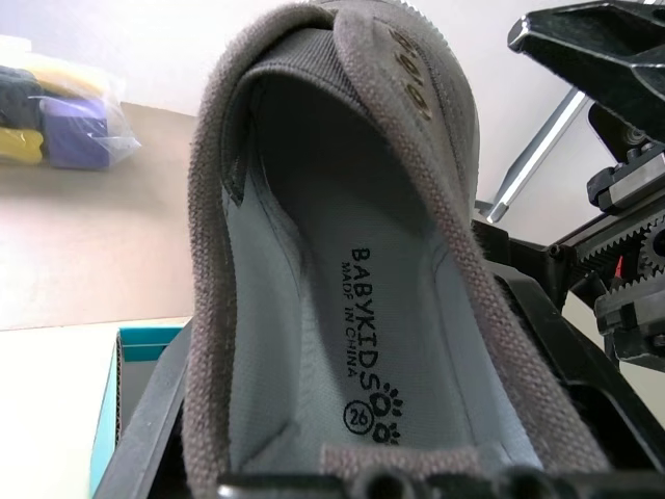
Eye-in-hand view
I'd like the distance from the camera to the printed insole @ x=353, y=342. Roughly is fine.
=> approximately 11 cm
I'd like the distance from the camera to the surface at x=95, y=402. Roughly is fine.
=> approximately 23 cm
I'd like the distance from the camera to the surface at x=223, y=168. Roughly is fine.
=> approximately 7 cm
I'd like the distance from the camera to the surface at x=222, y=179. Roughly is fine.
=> approximately 6 cm
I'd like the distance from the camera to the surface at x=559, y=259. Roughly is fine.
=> approximately 17 cm
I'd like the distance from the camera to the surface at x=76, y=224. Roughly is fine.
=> approximately 34 cm
